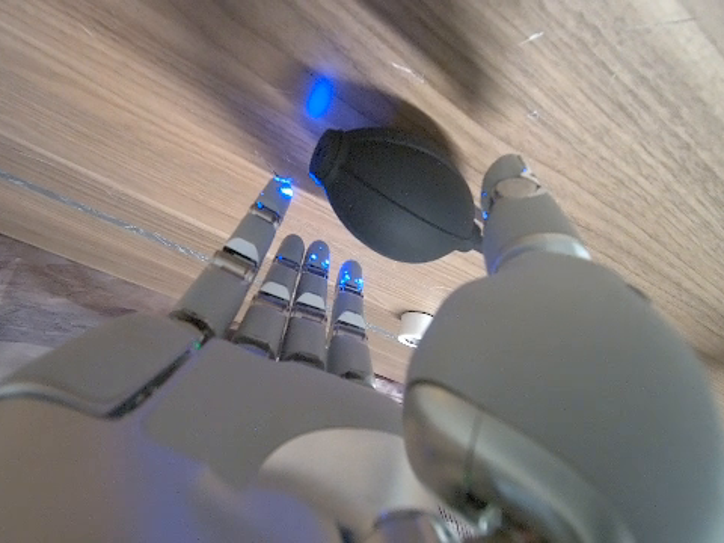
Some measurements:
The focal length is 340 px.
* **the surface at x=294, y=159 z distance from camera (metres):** 0.194
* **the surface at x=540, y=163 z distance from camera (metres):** 0.163
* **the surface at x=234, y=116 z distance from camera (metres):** 0.176
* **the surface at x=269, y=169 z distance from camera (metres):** 0.207
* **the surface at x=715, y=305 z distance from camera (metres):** 0.233
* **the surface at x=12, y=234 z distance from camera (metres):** 0.446
